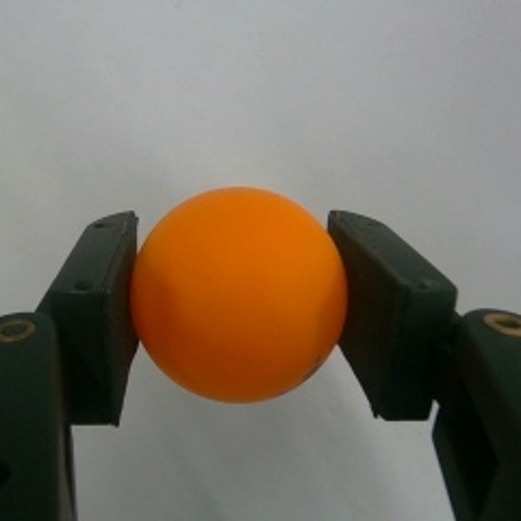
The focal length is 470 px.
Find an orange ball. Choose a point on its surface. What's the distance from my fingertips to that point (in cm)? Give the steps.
Where the fingertips would meet: pixel (235, 296), depth ≈ 11.2 cm
Orange ball: pixel (239, 278), depth ≈ 8.7 cm
Ahead = object depth - fingertip depth = 8.7 - 11.2 = -2.5 cm
Right of the fingertips ≈ -0.1 cm
Down from the fingertips ≈ -0.5 cm
Total distance = √(ahead² + right² + down²) = √((-2.5)² + (-0.1)² + (-0.5)²) = 2.6 cm
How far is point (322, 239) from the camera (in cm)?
9.5
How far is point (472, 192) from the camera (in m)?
0.165
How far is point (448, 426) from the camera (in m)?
0.074
